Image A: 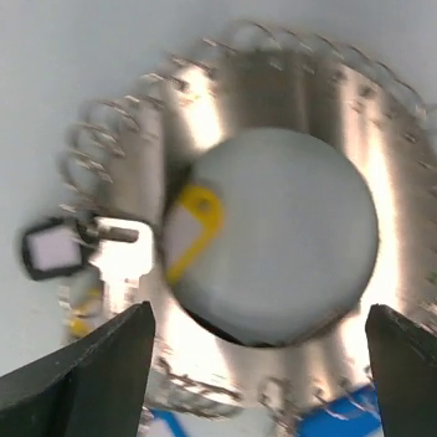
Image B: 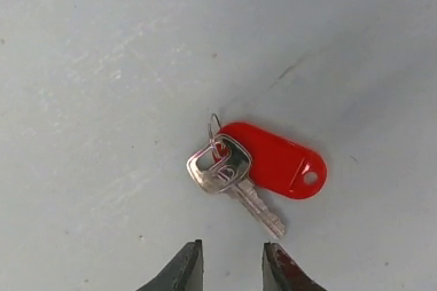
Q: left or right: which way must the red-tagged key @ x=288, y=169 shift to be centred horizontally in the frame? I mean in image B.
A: left
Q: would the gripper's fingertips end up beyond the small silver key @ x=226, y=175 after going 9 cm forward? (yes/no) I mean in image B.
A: yes
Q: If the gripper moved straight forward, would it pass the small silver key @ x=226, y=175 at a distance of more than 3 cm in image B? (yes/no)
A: no
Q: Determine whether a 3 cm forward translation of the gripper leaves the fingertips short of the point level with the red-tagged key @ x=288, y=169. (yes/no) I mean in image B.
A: yes
